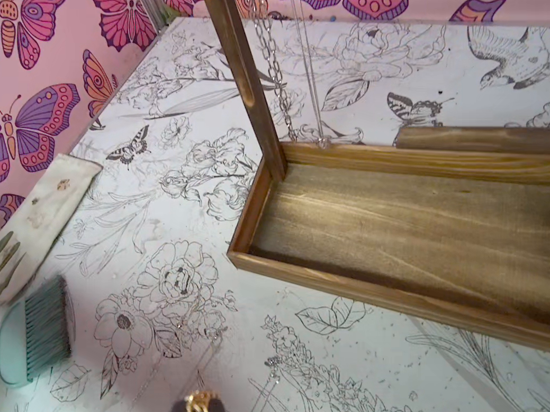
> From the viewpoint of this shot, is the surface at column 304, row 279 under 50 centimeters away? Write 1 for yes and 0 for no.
1
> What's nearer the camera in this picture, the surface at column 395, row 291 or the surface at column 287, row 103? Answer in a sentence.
The surface at column 395, row 291 is nearer the lens.
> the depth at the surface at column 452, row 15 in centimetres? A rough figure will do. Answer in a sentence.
I'd say 55 centimeters.
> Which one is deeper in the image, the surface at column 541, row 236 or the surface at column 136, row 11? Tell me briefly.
Probably the surface at column 136, row 11.
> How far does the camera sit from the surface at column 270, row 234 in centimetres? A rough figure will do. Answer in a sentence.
It's roughly 43 centimeters from the lens.
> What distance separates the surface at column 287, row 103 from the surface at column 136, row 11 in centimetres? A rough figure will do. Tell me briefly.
About 47 centimeters.
